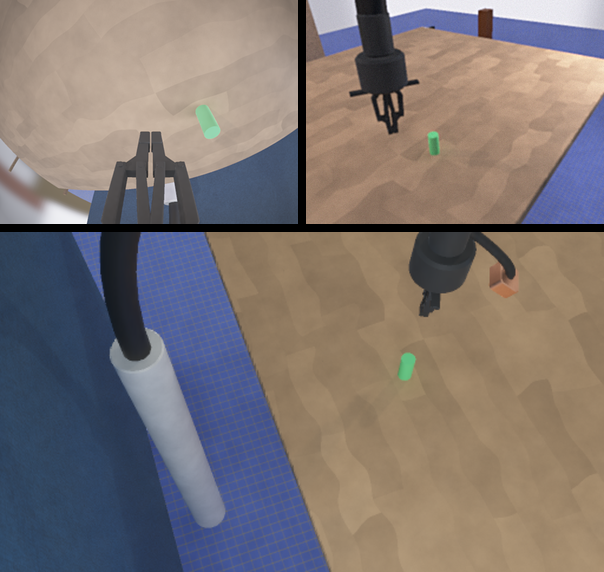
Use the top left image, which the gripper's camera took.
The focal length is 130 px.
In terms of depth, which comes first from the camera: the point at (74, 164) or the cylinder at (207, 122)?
the cylinder at (207, 122)
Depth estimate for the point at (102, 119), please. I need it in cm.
20.4 cm
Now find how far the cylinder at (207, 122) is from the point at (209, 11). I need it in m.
0.136 m
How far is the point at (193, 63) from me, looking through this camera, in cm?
14.6 cm
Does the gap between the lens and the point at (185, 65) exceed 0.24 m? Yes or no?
no
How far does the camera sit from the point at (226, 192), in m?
0.429 m
